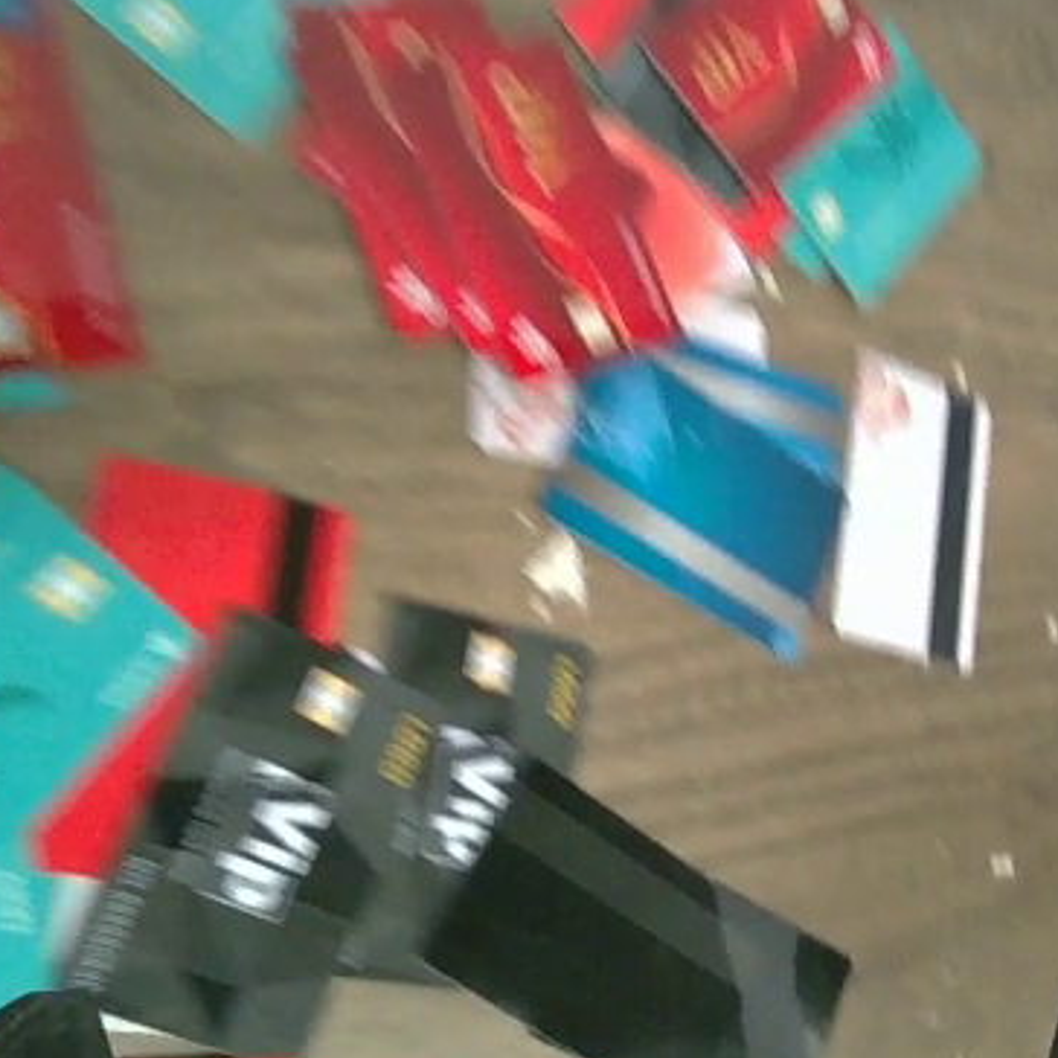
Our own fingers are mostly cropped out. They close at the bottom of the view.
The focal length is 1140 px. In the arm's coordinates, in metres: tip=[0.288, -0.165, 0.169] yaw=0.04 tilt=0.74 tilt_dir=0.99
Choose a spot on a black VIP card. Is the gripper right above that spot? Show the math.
Black VIP card: at (283, 800)
Where the gripper would land: (223, 907)
Error right in the image: about 0.012 m
Error up in the image: about 0.022 m
Image right, in the arm's axes = (cos(yaw), sin(yaw)) = (cos(0.04), sin(0.04)) = (0.999, 0.040)
Image up, in the arm's axes = (-sin(yaw), cos(yaw)) = (-0.040, 0.999)
Move = error right * image right + error up * image up = 0.012 * (0.999, 0.040) + 0.022 * (-0.040, 0.999) = (0.011, 0.022) m
Target = tip + move = (0.288, -0.165) + (0.011, 0.022) = (0.299, -0.143) m
Length of the move = sqrt(0.011^2 + 0.022^2) = 0.025 m
Lined up (within 0.02 m)? 0.025 >= 0.02, so no
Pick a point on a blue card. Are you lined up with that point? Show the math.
Blue card: at (669, 483)
Where the gripper would land: (223, 907)
Error right in the image: about 0.110 m
Error up in the image: about 0.103 m
Image right, in the arm's axes = (cos(yaw), sin(yaw)) = (cos(0.04), sin(0.04)) = (0.999, 0.040)
Image up, in the arm's axes = (-sin(yaw), cos(yaw)) = (-0.040, 0.999)
Move = error right * image right + error up * image up = 0.110 * (0.999, 0.040) + 0.103 * (-0.040, 0.999) = (0.106, 0.107) m
Target = tip + move = (0.288, -0.165) + (0.106, 0.107) = (0.394, -0.058) m
Length of the move = sqrt(0.106^2 + 0.107^2) = 0.151 m
Lined up (within 0.02 m)? 0.151 >= 0.02, so no
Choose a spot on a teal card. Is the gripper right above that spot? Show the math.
Teal card: at (885, 184)
Where the gripper would land: (223, 907)
Error right in the image: about 0.190 m
Error up in the image: about 0.207 m
Image right, in the arm's axes = (cos(yaw), sin(yaw)) = (cos(0.04), sin(0.04)) = (0.999, 0.040)
Image up, in the arm's axes = (-sin(yaw), cos(yaw)) = (-0.040, 0.999)
Move = error right * image right + error up * image up = 0.190 * (0.999, 0.040) + 0.207 * (-0.040, 0.999) = (0.182, 0.214) m
Target = tip + move = (0.288, -0.165) + (0.182, 0.214) = (0.470, 0.049) m
Length of the move = sqrt(0.182^2 + 0.214^2) = 0.281 m
Lined up (within 0.02 m)? 0.281 >= 0.02, so no
